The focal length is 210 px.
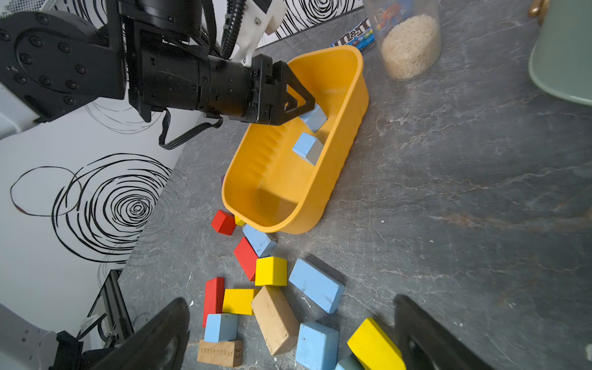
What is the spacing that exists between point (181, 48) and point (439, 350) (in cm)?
26.6

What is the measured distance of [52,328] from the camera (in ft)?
1.821

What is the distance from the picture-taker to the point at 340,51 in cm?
27.8

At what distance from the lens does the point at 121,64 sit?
17.0 cm

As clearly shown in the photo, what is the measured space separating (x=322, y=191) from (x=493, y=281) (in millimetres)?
161

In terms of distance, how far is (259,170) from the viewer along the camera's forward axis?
359mm

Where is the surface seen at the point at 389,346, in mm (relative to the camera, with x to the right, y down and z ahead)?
(78, 125, 178)

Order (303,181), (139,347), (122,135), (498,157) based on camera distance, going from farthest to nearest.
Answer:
1. (122,135)
2. (303,181)
3. (498,157)
4. (139,347)

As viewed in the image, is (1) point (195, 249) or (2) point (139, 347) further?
(1) point (195, 249)

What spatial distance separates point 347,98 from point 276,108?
0.081 meters

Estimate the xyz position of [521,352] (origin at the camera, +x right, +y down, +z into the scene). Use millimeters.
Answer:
(154, 107, 149)

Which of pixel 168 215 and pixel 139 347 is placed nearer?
pixel 139 347

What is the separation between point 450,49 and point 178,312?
0.355 meters

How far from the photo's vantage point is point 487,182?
194 mm

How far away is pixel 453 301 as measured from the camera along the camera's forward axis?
17.7cm

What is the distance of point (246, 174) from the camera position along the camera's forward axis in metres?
0.345

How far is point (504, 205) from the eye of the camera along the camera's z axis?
18.2 centimetres

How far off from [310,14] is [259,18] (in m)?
0.324

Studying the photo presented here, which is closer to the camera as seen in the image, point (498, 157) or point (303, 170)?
point (498, 157)

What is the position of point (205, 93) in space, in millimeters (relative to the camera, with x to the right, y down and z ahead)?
(-94, -88, 218)

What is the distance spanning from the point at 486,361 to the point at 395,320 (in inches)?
5.01

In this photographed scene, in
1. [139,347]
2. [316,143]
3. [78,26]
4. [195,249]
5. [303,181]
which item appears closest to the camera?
[139,347]

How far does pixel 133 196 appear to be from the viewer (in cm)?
63.5
